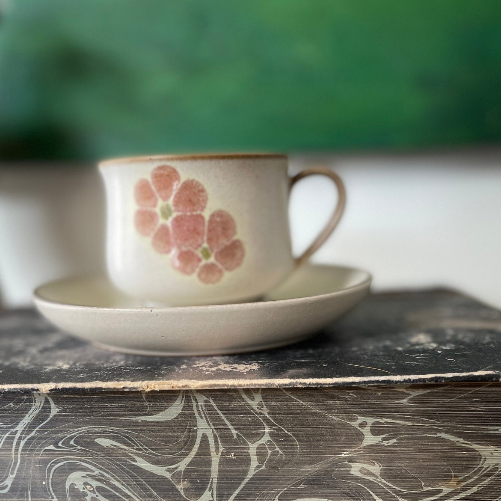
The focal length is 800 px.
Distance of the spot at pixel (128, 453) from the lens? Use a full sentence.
In this image, the depth of the spot at pixel (128, 453) is roughly 34.5 centimetres.
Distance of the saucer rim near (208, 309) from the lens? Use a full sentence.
In this image, the depth of the saucer rim near (208, 309) is roughly 34.4 centimetres.
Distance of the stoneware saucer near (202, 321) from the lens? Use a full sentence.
In this image, the depth of the stoneware saucer near (202, 321) is roughly 34.6 centimetres.
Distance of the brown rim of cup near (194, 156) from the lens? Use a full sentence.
In this image, the depth of the brown rim of cup near (194, 156) is roughly 37.4 centimetres.
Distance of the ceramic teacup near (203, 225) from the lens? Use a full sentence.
In this image, the depth of the ceramic teacup near (203, 225) is roughly 38.0 centimetres.
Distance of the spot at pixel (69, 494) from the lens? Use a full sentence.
In this image, the depth of the spot at pixel (69, 494) is roughly 35.0 centimetres.
